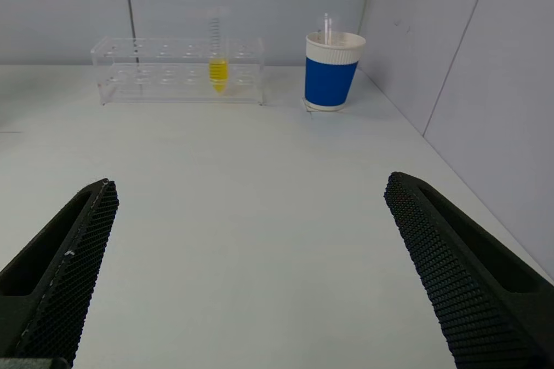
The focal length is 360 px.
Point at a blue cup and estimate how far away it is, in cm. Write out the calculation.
Location: (332, 59)
Endpoints: (333, 110), (336, 32)
Size in pixels = sqrt((336 - 333)^2 + (110 - 32)^2) = 78 px
Actual size: about 10.7 cm
Distance = focal length * actual size / size in pixels = 360 * 10.7 / 78 = 49.4 cm
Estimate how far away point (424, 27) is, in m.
0.44
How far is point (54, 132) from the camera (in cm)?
44.8
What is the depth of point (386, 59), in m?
0.55
